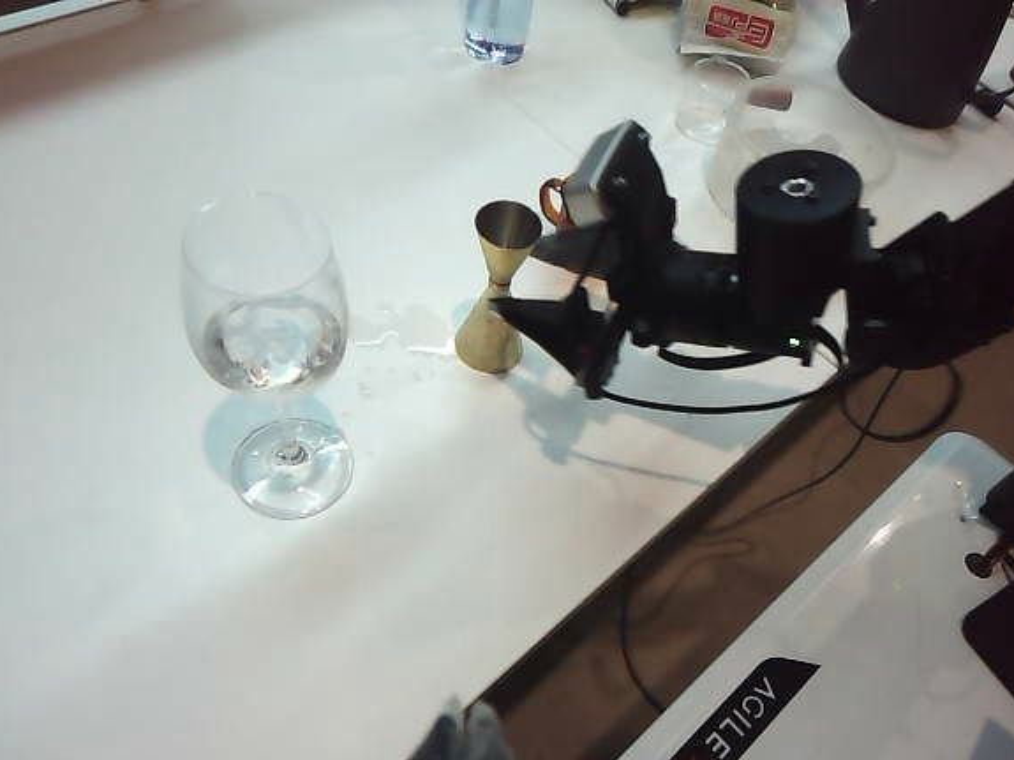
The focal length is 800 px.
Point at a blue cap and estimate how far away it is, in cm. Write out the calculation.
Pixel: (494, 27)
Endpoints: (462, 32), (528, 32)
Apparent size = 528 − 462 = 66 px
True size ≈ 6.4 cm
Depth = focal length × true size ÷ apparent size = 800 × 6.4 ÷ 66 = 77.6 cm
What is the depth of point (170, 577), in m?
0.475
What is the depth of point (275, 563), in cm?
49.1
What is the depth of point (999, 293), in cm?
40.6
